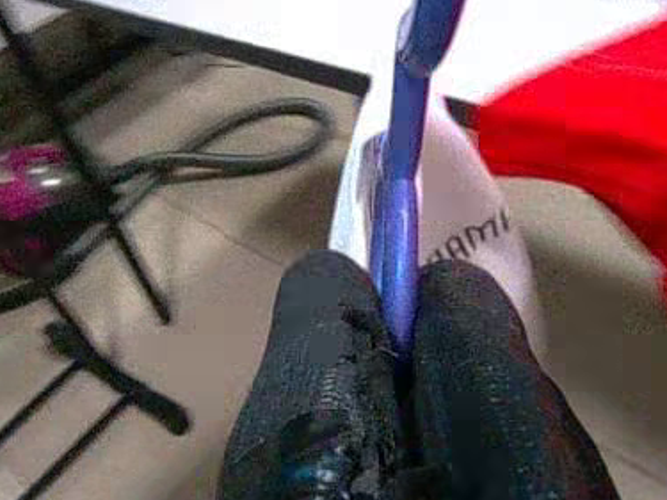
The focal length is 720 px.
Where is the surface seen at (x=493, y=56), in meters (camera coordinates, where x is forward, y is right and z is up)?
(0.366, 0.081, 0.099)

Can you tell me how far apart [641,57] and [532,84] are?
1.89 inches

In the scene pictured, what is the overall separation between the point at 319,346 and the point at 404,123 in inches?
1.17

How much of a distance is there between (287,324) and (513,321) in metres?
0.024

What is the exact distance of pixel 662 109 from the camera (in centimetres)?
28.8

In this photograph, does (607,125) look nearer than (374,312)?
No

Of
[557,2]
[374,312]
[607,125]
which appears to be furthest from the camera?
[557,2]

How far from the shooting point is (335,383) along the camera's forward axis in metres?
0.064

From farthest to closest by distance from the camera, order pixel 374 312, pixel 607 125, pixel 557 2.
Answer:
pixel 557 2
pixel 607 125
pixel 374 312

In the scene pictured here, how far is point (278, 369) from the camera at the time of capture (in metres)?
0.068

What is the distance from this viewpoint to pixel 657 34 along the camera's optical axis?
335 millimetres

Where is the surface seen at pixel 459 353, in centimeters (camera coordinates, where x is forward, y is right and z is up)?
(7.0, 1.2, -1.0)

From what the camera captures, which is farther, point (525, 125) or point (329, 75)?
point (329, 75)

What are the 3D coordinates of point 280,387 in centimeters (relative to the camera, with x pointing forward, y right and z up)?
(6.5, -0.5, -1.2)

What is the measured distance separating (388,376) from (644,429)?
3.289 feet

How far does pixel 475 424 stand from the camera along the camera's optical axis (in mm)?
61

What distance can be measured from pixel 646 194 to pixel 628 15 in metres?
0.136

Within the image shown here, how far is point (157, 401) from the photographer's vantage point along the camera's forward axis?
1144mm

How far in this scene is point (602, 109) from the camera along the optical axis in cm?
30.2

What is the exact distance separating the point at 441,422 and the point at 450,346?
0.010 metres

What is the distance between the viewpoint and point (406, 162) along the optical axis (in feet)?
0.288

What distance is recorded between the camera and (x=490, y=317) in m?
0.077
